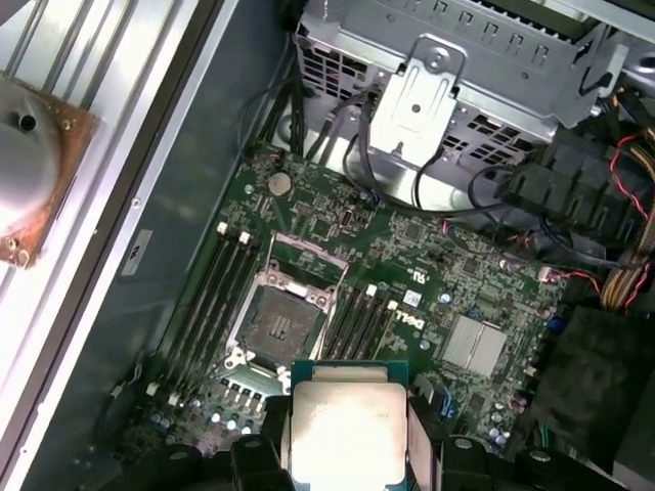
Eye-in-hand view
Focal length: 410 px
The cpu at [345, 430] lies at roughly 15 centimetres from the camera.
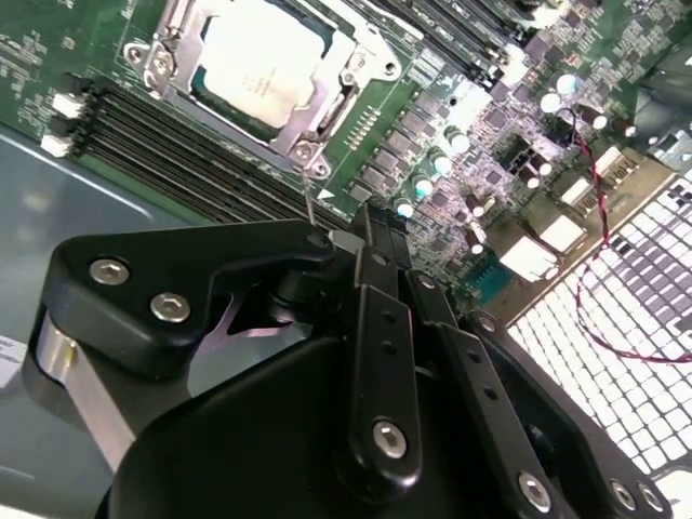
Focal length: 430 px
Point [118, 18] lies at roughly 17 centimetres from the camera.
